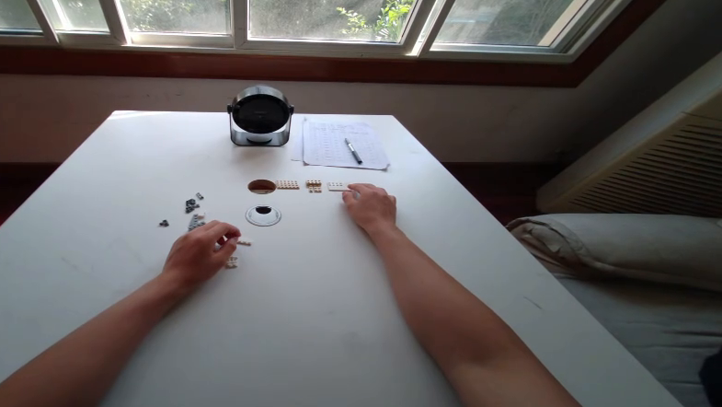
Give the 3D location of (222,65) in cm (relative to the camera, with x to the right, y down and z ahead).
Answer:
(-63.6, -88.0, 118.1)

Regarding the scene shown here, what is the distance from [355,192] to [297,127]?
396 millimetres

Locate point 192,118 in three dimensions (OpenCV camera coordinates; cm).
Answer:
(-53.4, -36.7, 79.5)

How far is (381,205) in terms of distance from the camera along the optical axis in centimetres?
54.6

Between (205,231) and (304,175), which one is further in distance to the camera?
(304,175)

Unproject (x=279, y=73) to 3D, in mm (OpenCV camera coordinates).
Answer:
(-402, -885, 1361)

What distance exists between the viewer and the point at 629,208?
2.064m

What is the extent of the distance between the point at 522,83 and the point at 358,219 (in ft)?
5.831

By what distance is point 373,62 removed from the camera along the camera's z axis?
52.00 inches

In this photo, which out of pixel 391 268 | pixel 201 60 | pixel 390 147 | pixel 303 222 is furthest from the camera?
pixel 201 60

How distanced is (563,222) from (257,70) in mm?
1472

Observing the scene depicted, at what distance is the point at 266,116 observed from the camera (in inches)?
24.79

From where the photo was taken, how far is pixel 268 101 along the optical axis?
614mm

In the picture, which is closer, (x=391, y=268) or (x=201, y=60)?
(x=391, y=268)

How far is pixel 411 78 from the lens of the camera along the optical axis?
156.5 cm

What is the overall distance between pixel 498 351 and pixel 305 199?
38.3cm

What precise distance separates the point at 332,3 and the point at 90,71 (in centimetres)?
119.5

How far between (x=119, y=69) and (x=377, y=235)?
5.093 feet

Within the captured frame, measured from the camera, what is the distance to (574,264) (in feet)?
3.879

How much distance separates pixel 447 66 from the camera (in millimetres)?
1478

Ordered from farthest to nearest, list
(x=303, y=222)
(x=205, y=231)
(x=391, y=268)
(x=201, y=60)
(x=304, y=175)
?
(x=201, y=60), (x=304, y=175), (x=303, y=222), (x=391, y=268), (x=205, y=231)

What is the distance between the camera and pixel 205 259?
0.360m

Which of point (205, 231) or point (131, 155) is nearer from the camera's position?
point (205, 231)
